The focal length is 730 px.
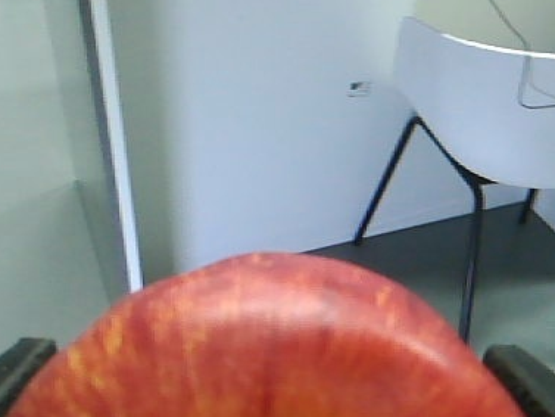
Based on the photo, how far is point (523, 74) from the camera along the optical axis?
1.123 meters

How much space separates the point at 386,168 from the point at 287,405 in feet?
5.510

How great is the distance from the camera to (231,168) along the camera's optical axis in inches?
63.35

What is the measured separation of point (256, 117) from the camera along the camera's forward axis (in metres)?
1.538

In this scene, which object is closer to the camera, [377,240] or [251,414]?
[251,414]

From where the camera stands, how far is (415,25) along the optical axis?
50.90 inches

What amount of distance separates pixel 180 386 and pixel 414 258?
1.828m

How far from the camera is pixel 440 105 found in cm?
132.8

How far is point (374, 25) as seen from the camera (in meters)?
1.488

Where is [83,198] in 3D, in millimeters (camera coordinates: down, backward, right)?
(-26, -1843, -494)

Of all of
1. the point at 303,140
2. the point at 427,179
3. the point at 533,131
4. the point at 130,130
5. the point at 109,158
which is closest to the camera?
the point at 109,158

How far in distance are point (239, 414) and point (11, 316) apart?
5.562 feet

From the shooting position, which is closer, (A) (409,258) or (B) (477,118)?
(B) (477,118)

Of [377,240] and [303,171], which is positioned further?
[377,240]

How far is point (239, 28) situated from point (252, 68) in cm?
9.6

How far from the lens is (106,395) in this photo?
0.285ft

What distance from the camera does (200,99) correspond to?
1.460 m

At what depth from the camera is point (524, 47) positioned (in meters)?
1.698

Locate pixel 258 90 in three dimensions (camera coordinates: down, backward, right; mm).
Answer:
(-243, -1495, -40)

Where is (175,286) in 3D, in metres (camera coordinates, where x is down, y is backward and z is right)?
(0.011, -0.098, -0.014)

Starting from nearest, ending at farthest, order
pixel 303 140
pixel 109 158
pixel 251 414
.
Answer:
pixel 251 414
pixel 109 158
pixel 303 140

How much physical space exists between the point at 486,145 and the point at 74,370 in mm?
1264

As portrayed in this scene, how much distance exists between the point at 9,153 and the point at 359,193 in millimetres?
1047
